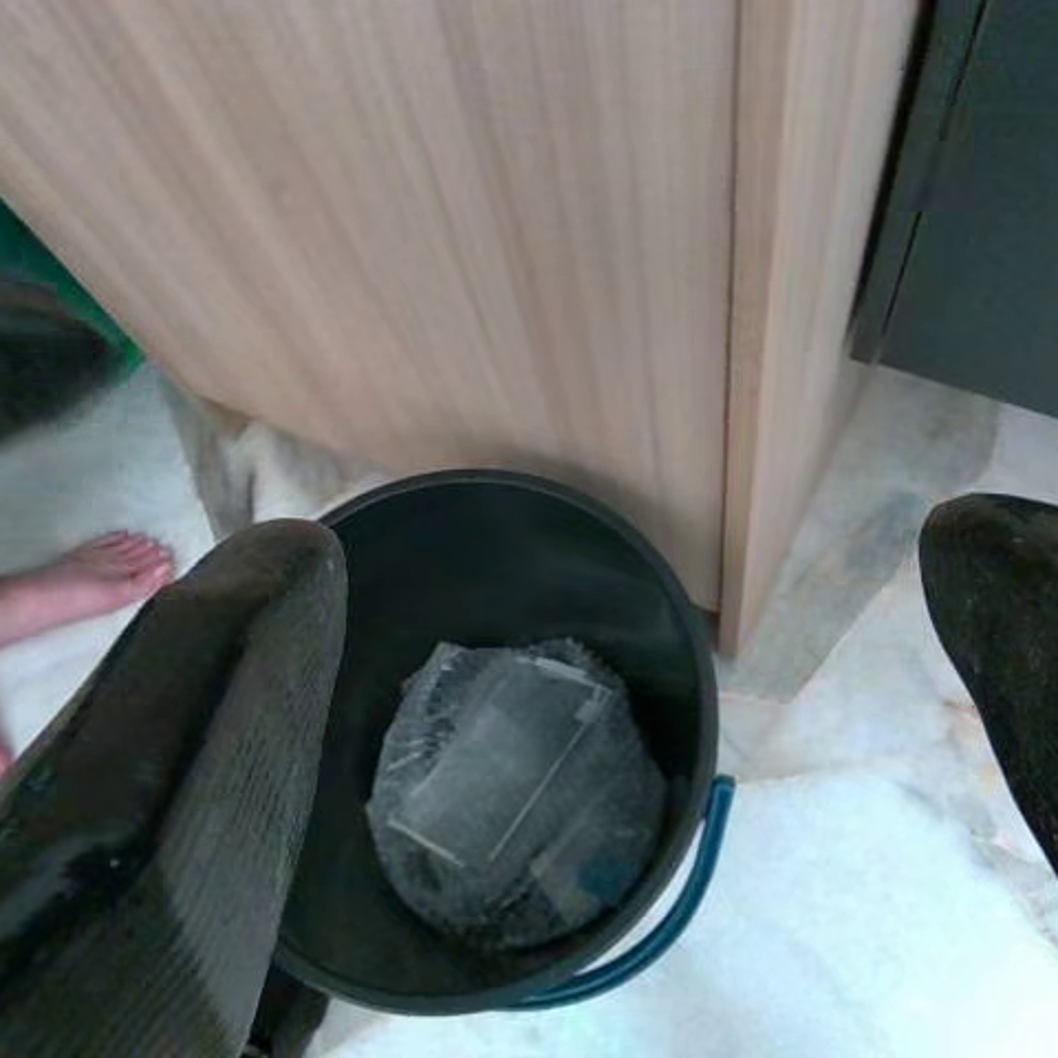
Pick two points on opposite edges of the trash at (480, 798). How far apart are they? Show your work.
True size ≈ 19.0 cm
Opposite edges: (376, 843), (637, 732)
Size in pixels = √((637 − 376)² + (843 − 732)²) = 284 px
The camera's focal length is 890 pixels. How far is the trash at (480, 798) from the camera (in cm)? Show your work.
Distance = focal length × true size ÷ size in pixels = 890 × 19.0 ÷ 284 = 59.5 cm
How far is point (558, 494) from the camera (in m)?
0.507
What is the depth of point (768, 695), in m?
0.696
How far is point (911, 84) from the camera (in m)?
0.448
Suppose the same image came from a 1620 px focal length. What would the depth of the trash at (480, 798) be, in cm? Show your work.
Distance = focal length × true size ÷ size in pixels = 1620 × 19.0 ÷ 284 = 108.4 cm
